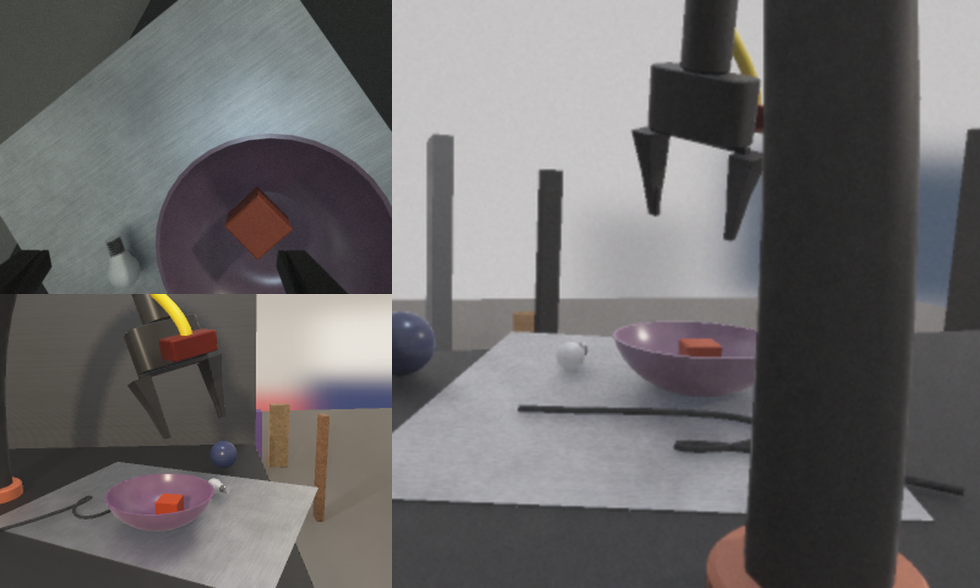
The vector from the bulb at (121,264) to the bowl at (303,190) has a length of 159 millimeters.
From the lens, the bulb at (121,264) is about 241 millimeters away.
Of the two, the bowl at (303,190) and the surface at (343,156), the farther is the bowl at (303,190).
